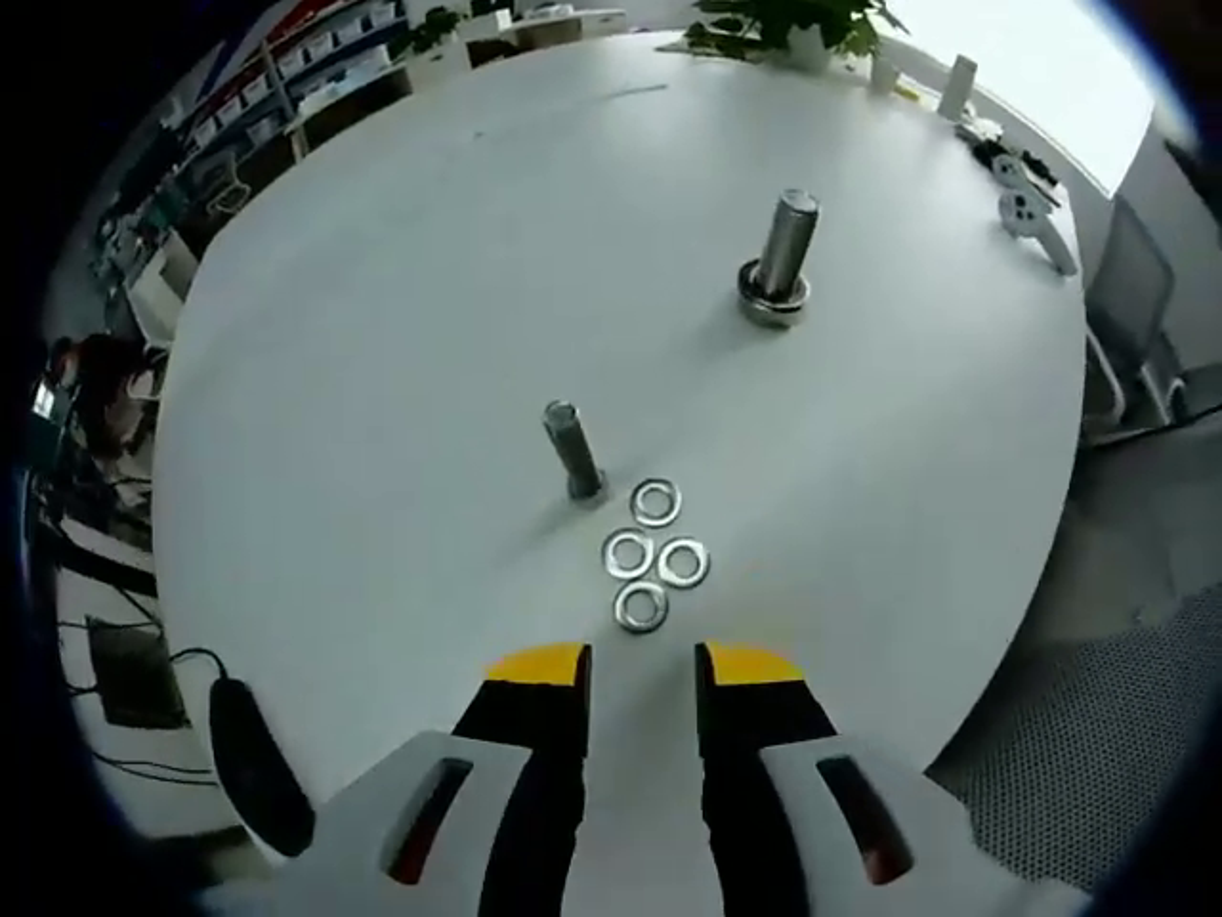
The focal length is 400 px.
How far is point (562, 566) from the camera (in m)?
0.144
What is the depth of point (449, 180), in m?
0.252
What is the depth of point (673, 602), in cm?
13.9
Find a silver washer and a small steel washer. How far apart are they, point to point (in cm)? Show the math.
Silver washer: at (634, 625), depth ≈ 13.5 cm
Small steel washer: at (673, 545), depth ≈ 14.5 cm
Gap across the image ≈ 3.1 cm
Depth gap = 14.5 - 13.5 = 1.0 cm
Total distance = √(gap across the image² + depth gap²) = √(3.1² + 1.0²) = 3.3 cm
